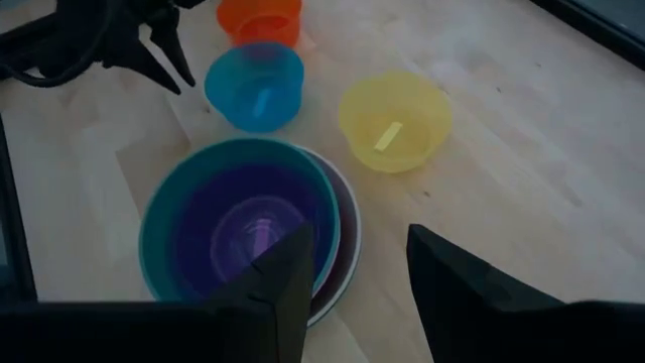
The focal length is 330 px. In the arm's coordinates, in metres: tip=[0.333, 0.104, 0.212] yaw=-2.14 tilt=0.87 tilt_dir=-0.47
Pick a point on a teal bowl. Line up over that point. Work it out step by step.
Teal bowl: pixel (165, 227)
Where the gripper would land: (363, 317)
Offset right in the image ≈ -0.152 m
Offset up in the image ≈ 0.058 m
Image right, in the arm's axes = (cos(yaw), sin(yaw)) = (cos(-2.14), sin(-2.14)) = (-0.539, -0.842)
Image up, in the arm's axes = (-sin(yaw), cos(yaw)) = (0.842, -0.539)
Move = offset right * image right + offset up * image up = -0.152 * (-0.539, -0.842) + 0.058 * (0.842, -0.539) = (0.131, 0.097) m
Target = tip + move = (0.333, 0.104) + (0.131, 0.097) = (0.464, 0.201) m
Length of the move = sqrt(0.131^2 + 0.097^2) = 0.163 m
Lined up before the move (within 0.02 m)? 0.163 >= 0.02, so no
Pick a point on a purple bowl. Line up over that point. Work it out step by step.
Purple bowl: pixel (252, 227)
Where the gripper would land: (363, 317)
Offset right in the image ≈ -0.097 m
Offset up in the image ≈ 0.073 m
Image right, in the arm's axes = (cos(yaw), sin(yaw)) = (cos(-2.14), sin(-2.14)) = (-0.539, -0.842)
Image up, in the arm's axes = (-sin(yaw), cos(yaw)) = (0.842, -0.539)
Move = offset right * image right + offset up * image up = -0.097 * (-0.539, -0.842) + 0.073 * (0.842, -0.539) = (0.114, 0.042) m
Target = tip + move = (0.333, 0.104) + (0.114, 0.042) = (0.447, 0.146) m
Length of the move = sqrt(0.114^2 + 0.042^2) = 0.121 m
Lined up before the move (within 0.02 m)? 0.121 >= 0.02, so no
